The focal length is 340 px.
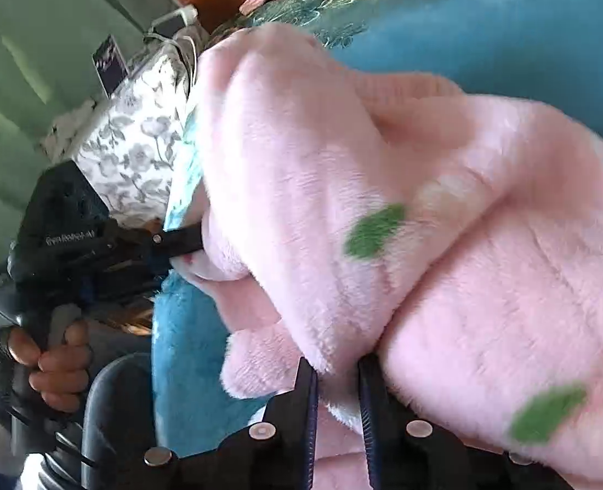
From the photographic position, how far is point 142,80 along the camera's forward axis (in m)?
0.499

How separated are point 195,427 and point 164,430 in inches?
1.33

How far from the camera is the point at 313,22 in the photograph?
1.379ft

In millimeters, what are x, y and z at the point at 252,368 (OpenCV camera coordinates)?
(-21, 51, 132)

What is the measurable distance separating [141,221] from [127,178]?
0.137 metres

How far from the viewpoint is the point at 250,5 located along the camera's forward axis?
622 mm

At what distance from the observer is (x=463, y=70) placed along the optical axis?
0.229 metres

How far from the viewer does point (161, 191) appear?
696mm

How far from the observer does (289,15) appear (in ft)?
1.599

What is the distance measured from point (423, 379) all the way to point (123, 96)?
2.123ft

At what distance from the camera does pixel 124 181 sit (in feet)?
2.136

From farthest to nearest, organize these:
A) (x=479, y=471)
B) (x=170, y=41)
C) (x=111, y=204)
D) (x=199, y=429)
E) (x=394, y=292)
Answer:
1. (x=111, y=204)
2. (x=170, y=41)
3. (x=199, y=429)
4. (x=394, y=292)
5. (x=479, y=471)

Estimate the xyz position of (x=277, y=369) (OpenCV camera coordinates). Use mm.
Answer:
(-10, 50, 129)

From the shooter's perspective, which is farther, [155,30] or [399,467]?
[155,30]

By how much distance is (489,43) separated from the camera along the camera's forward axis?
0.231 metres

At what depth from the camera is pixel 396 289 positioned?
0.334 ft

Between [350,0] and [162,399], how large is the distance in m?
0.562

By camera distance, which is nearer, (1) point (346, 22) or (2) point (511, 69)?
(2) point (511, 69)

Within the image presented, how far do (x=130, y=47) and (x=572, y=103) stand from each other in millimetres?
767

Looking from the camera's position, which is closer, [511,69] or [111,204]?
[511,69]

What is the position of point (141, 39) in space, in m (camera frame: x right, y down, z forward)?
(-0.370, -0.474, 0.596)

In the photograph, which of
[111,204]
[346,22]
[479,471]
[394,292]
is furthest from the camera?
[111,204]

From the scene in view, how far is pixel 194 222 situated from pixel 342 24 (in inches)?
13.17
